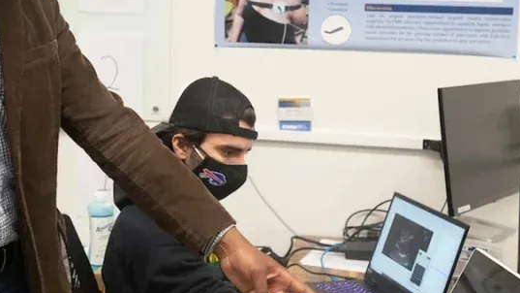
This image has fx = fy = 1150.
[INFO] the laptop depth (from camera): 2.40 m.
